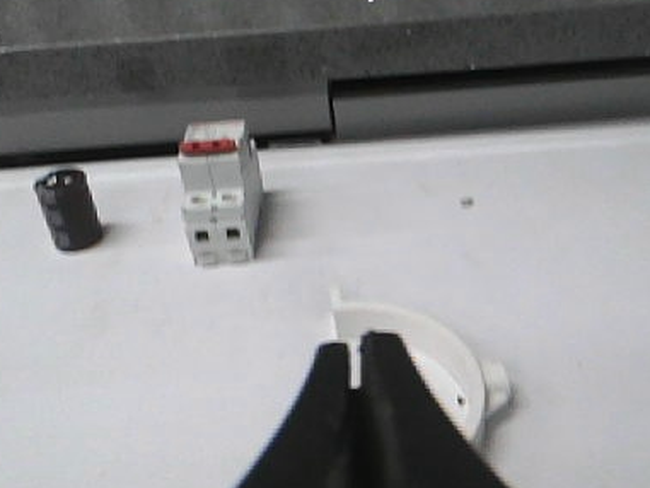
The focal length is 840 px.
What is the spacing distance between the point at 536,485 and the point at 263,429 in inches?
4.83

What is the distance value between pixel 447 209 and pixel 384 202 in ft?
0.135

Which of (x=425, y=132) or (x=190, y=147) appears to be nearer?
(x=190, y=147)

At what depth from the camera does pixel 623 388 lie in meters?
0.391

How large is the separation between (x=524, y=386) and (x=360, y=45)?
260 millimetres

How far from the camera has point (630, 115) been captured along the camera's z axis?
589 mm

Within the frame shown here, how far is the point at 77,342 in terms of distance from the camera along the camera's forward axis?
1.492 feet

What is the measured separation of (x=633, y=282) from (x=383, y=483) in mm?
396

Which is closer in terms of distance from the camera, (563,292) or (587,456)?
(587,456)

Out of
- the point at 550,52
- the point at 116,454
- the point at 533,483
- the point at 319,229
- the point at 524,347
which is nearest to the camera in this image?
the point at 533,483

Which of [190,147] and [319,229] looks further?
[319,229]

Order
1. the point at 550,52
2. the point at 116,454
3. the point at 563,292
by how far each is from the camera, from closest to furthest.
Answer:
the point at 116,454 < the point at 563,292 < the point at 550,52

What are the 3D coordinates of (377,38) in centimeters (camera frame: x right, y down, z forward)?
(3.5, -13.6, 54.7)

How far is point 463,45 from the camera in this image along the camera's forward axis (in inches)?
21.61

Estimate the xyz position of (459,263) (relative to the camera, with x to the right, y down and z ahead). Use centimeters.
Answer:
(7.6, 1.1, 47.6)

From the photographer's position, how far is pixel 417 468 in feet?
0.269

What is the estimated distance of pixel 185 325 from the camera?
18.04 inches

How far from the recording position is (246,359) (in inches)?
17.00

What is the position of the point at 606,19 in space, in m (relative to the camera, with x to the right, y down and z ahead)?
(0.185, -0.147, 0.537)

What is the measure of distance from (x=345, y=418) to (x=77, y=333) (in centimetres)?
39.2

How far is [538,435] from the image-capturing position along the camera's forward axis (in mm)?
374

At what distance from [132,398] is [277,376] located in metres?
0.070

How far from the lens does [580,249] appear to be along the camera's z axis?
474 millimetres
